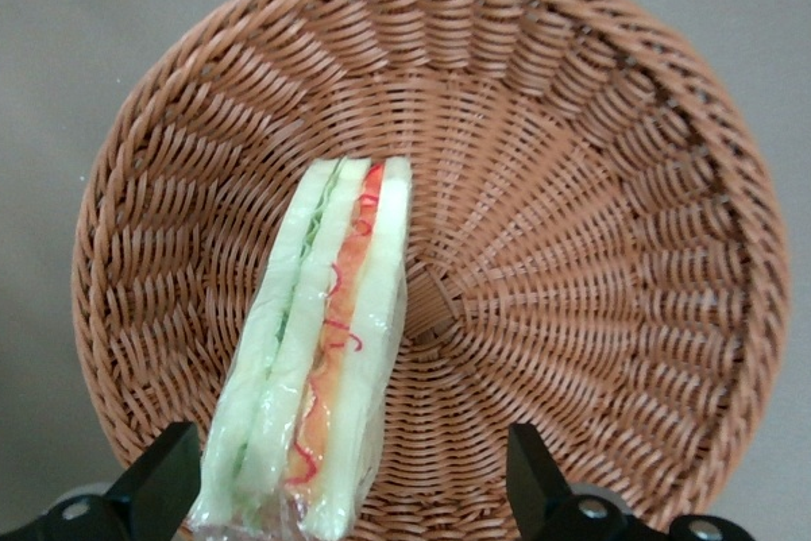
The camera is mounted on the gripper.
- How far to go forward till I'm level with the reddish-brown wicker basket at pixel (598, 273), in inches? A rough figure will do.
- 4 in.
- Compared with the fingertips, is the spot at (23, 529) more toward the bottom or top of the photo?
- The spot at (23, 529) is closer to the bottom edge than the fingertips.
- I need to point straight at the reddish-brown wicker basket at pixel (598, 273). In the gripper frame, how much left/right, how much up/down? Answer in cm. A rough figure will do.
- Shift 11 cm to the right and 3 cm up.
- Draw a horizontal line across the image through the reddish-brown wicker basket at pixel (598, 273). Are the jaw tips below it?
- Yes.
